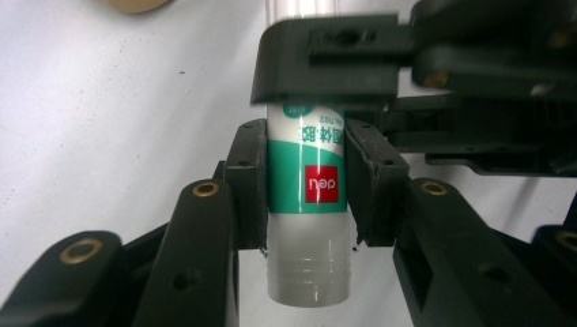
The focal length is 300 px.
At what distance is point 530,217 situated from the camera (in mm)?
163

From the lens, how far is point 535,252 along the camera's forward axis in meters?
0.06

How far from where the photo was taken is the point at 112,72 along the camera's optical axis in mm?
147

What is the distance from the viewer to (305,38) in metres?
0.07

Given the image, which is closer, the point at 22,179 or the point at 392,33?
the point at 392,33

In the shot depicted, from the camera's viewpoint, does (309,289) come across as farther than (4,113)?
No

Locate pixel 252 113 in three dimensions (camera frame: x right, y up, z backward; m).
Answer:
(-0.019, 0.026, -0.152)

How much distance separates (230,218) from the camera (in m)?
0.06

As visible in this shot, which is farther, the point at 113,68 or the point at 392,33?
the point at 113,68

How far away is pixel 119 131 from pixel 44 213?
5.2cm

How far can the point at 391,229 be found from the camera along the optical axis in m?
0.07

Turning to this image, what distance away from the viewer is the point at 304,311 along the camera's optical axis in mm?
150

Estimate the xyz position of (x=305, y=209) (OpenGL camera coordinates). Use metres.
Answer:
(0.004, -0.012, -0.079)

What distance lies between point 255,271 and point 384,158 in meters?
0.10

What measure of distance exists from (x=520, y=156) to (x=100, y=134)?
0.605 feet

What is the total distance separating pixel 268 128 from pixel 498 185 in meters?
0.14

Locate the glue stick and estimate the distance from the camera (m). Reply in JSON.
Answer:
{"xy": [309, 205], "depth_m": 0.079}

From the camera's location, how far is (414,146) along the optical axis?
4.47 inches
